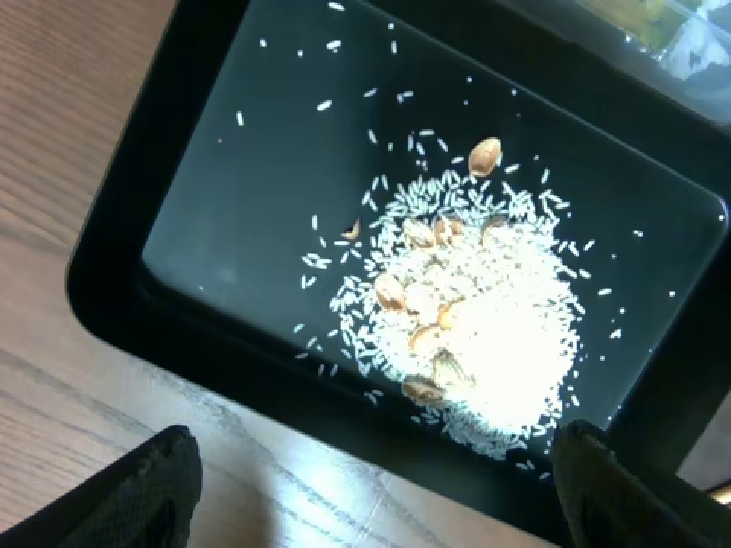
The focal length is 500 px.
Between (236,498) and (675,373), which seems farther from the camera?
(236,498)

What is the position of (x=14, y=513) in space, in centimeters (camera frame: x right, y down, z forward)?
(-18.9, 12.9, 26.6)

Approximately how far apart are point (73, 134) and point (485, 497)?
25.6 cm

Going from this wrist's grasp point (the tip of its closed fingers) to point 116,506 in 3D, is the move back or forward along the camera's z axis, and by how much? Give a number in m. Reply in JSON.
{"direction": "back", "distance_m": 0.026}

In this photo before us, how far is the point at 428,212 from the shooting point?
23.4cm

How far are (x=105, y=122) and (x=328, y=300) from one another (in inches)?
5.23

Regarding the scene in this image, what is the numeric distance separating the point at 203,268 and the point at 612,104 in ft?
0.654

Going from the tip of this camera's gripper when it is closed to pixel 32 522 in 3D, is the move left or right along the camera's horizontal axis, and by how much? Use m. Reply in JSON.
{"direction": "left", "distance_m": 0.041}

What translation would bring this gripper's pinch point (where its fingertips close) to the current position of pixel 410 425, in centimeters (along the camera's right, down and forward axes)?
(2.2, 4.3, 15.5)

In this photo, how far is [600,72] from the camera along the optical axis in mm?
193

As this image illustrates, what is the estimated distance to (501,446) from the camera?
25.5 centimetres

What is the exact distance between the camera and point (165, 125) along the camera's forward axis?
0.211 m

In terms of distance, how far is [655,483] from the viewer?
0.066 m

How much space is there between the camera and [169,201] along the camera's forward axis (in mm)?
235

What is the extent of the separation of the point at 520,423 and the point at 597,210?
4.47 inches

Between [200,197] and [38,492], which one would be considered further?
[38,492]

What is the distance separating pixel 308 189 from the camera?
0.764 feet

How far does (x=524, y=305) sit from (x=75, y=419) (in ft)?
0.776

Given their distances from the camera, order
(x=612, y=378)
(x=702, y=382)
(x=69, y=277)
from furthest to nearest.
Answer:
(x=612, y=378) > (x=702, y=382) > (x=69, y=277)

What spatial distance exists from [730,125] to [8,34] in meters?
0.334

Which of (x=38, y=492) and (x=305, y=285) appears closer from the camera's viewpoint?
(x=305, y=285)

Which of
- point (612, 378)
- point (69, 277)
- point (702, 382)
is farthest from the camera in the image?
point (612, 378)

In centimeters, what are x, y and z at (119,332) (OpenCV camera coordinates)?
(-10.5, 2.5, 21.2)

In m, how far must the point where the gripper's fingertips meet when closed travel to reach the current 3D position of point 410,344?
0.151

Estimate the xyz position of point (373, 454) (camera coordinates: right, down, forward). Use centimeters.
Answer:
(0.4, 8.0, 21.9)

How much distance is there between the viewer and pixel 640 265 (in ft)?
0.786

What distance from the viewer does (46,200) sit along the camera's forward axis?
0.776 ft
